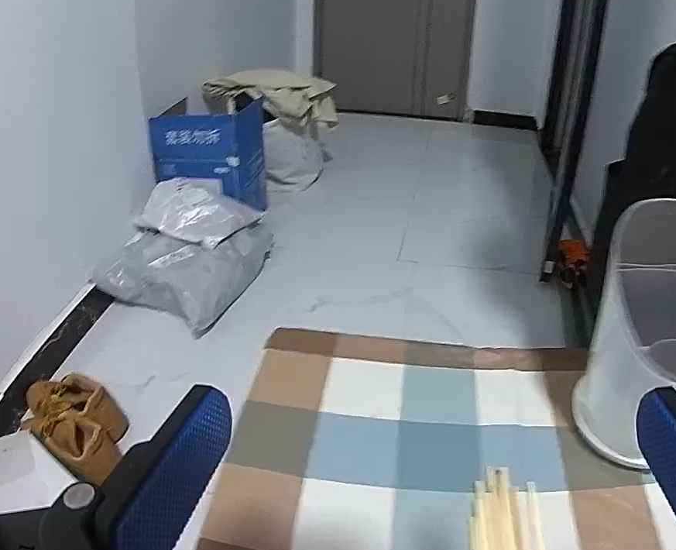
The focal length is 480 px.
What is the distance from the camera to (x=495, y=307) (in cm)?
104.1

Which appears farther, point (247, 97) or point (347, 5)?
point (347, 5)

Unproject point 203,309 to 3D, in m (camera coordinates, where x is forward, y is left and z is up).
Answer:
(0.960, 0.280, -0.071)

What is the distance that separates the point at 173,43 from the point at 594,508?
140.0 centimetres

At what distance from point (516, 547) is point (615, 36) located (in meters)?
1.151

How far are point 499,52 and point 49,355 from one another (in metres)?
2.135

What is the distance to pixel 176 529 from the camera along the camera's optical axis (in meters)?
0.081

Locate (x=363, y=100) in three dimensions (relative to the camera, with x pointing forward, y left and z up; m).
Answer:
(2.277, -0.107, 0.869)

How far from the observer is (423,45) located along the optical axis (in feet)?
6.754

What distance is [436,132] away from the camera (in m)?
2.055

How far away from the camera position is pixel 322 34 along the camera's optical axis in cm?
213.0

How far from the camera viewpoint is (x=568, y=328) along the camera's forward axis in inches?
37.78

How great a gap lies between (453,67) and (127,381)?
1952 millimetres

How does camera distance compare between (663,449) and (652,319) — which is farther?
(652,319)

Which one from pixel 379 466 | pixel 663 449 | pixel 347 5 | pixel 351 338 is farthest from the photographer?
pixel 347 5

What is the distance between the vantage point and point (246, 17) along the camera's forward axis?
5.183 ft

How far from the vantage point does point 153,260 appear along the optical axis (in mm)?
1038

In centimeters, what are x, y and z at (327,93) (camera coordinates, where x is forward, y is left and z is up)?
(143.6, 4.9, 56.9)

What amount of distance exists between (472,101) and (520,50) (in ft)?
1.152

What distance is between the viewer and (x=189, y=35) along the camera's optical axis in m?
1.264

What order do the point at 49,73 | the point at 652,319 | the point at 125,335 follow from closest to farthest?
the point at 652,319 < the point at 49,73 < the point at 125,335

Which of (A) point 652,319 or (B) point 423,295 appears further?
(B) point 423,295

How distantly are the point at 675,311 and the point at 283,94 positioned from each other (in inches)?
51.13
